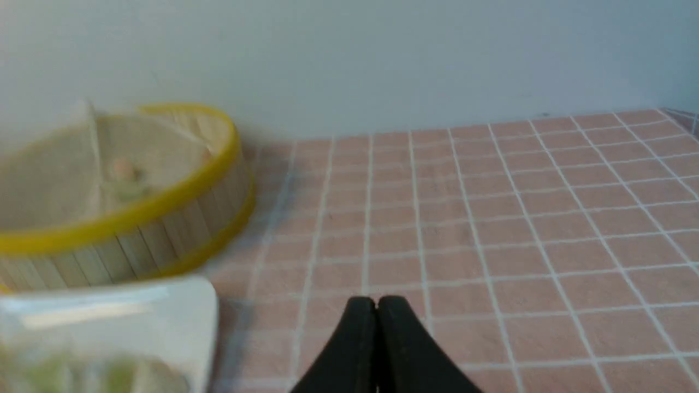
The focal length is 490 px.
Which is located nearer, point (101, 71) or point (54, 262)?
point (54, 262)

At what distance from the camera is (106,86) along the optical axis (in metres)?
0.62

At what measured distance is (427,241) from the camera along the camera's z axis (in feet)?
1.40

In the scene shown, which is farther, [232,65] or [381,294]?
[232,65]

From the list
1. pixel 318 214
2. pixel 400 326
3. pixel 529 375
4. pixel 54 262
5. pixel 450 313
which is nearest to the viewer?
pixel 400 326

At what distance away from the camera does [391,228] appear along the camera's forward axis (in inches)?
17.83

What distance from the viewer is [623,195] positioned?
443 mm

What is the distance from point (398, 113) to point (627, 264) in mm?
325

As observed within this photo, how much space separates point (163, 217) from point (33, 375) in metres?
0.14

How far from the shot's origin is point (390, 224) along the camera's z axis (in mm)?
458

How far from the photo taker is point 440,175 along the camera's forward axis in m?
0.52

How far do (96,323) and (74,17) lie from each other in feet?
1.24

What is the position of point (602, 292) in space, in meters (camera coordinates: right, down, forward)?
(0.170, 0.061, 0.349)

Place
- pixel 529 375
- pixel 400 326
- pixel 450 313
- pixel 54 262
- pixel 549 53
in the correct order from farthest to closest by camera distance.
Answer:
pixel 549 53 → pixel 54 262 → pixel 450 313 → pixel 529 375 → pixel 400 326

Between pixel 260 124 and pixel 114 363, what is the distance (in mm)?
367

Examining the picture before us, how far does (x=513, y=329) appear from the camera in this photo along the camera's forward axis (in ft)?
1.09

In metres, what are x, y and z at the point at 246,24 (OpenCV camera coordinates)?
(-0.129, -0.206, 0.564)

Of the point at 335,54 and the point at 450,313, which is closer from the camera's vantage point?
the point at 450,313

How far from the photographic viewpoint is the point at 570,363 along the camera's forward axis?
30.4 cm

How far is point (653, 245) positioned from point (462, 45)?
298mm

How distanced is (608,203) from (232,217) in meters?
0.34

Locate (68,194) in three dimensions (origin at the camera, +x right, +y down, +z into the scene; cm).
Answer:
(-30.4, -1.1, 51.9)

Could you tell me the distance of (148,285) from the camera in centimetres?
39.8
